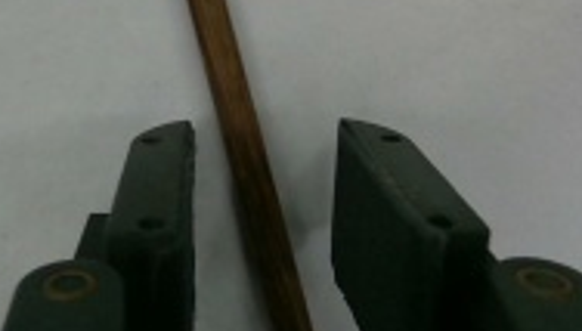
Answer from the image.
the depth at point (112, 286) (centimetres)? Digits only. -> 6.5
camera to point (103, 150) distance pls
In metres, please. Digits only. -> 0.110
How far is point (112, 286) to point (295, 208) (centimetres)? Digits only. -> 5.6
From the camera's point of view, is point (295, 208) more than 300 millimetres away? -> No
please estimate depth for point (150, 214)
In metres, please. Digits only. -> 0.073
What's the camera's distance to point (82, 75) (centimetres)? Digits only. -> 10.8
